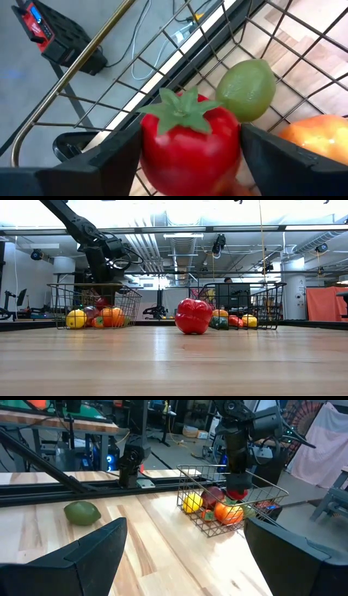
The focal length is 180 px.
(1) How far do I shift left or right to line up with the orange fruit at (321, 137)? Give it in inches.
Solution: right: 3
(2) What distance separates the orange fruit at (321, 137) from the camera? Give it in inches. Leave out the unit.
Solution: 4
